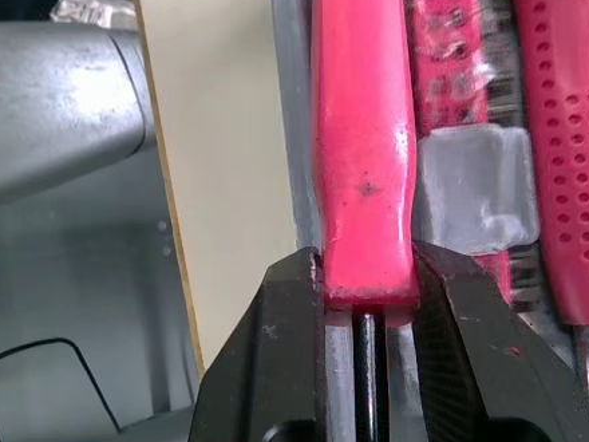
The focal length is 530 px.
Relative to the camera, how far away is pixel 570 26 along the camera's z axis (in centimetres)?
11.9

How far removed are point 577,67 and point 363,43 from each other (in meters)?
0.06

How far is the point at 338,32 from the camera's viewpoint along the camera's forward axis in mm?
101

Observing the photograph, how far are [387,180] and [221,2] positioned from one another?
0.291 ft

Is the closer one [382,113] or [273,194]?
[382,113]

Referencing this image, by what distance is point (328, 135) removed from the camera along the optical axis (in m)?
0.10

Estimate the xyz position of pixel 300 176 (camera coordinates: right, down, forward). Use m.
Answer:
(0.001, -0.011, 0.129)

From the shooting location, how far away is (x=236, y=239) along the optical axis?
153 millimetres

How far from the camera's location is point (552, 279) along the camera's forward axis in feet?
0.42

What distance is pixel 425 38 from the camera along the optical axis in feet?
0.41

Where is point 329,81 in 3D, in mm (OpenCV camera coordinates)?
(7, -26, 98)

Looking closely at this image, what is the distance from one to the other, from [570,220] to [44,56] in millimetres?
268

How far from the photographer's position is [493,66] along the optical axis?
0.13 meters

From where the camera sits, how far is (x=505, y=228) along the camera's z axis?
12.6 centimetres

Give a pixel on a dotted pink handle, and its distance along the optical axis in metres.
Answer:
[569,125], 0.121 metres

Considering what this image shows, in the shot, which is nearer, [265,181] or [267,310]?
[267,310]

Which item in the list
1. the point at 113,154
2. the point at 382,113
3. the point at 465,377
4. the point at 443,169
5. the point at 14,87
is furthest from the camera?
the point at 113,154

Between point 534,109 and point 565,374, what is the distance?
0.08 meters
